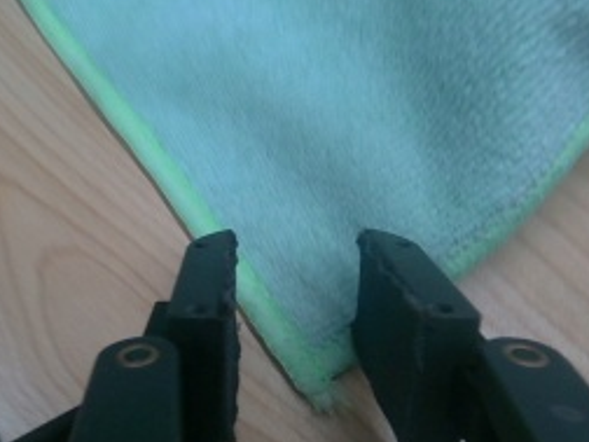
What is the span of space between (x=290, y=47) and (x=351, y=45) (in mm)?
17

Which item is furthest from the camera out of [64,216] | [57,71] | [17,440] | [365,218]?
[57,71]

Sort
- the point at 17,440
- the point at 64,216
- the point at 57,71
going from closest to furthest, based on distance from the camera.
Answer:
the point at 17,440
the point at 64,216
the point at 57,71

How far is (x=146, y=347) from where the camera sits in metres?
0.068

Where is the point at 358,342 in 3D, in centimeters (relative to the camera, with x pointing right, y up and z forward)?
(1.3, -2.5, 10.3)

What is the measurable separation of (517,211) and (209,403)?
76 millimetres

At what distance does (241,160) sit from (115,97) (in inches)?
1.97

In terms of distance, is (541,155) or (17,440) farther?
(541,155)

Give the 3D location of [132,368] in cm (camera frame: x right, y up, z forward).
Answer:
(-2.1, -1.9, 6.3)

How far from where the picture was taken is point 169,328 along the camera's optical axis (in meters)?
0.069

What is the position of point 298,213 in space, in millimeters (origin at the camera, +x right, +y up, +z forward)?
(1, 1, 109)

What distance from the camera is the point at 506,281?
11.9 cm

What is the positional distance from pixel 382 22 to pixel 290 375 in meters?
0.093

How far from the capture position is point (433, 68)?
0.114m

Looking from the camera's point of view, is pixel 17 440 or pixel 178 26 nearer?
pixel 17 440

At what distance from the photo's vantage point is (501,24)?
0.122 metres

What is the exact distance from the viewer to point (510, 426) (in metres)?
0.059

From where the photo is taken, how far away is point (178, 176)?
0.428 feet

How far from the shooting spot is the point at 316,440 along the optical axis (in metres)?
0.105

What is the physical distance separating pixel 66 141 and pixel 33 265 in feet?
0.119

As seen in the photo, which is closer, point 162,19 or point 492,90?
point 492,90

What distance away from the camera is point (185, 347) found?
2.76 inches
